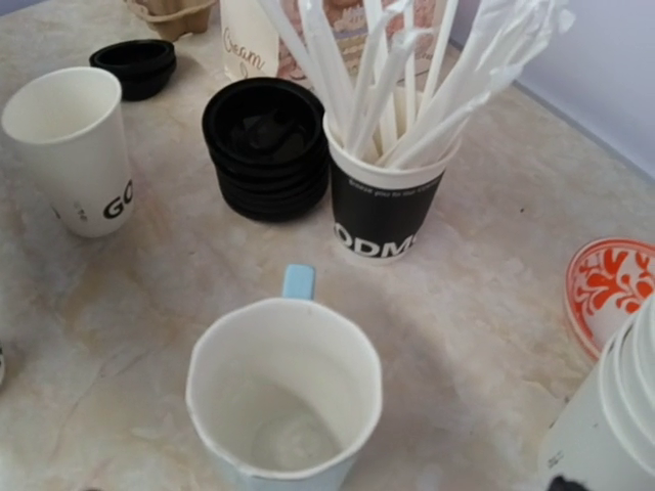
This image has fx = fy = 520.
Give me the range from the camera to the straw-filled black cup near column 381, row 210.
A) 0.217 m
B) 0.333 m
B
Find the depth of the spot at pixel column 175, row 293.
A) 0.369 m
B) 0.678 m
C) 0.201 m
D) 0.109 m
A
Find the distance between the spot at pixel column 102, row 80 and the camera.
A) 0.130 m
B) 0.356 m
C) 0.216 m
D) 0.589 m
B
